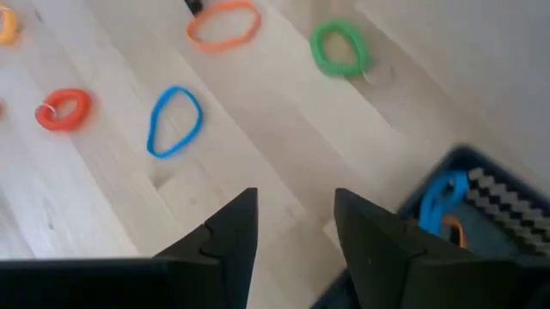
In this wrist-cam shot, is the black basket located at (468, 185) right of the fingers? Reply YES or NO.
YES.

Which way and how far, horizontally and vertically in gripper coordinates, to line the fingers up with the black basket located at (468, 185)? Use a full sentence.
The alignment correction needed for the black basket located at (468, 185) in the gripper's own frame is 11.5 cm right and 2.6 cm down.

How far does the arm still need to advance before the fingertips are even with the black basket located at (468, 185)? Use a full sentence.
The forward distance from the fingertips along the approach axis to the black basket located at (468, 185) is 6.4 cm.

